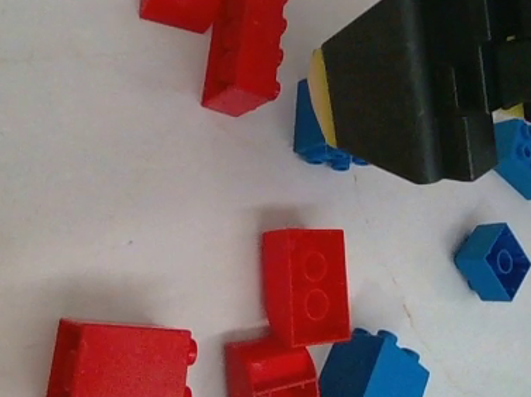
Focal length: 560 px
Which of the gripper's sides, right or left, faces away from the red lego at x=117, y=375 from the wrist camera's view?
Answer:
right
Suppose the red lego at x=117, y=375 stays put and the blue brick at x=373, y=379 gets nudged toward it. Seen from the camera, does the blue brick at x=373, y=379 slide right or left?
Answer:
left
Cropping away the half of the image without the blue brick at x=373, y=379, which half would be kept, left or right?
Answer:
right
